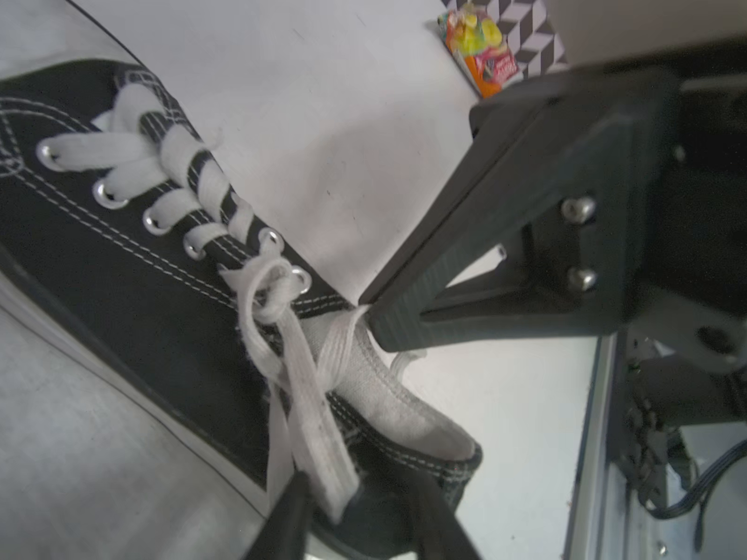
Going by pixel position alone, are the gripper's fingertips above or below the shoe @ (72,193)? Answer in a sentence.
In the picture, the gripper's fingertips are below the shoe @ (72,193).
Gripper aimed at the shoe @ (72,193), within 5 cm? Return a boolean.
false
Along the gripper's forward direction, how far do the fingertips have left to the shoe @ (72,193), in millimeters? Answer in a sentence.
Ignoring sideways offset, the shoe @ (72,193) is ahead of the fingertips along the gripper's pointing direction by 41 mm.
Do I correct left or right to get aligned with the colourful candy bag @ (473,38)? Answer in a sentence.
In the photo, the colourful candy bag @ (473,38) is found to the right of the gripper.
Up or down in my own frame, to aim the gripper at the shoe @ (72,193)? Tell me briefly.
You'd move up.
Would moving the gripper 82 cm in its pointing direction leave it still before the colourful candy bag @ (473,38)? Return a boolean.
false
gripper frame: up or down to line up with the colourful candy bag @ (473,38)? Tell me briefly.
Move up.
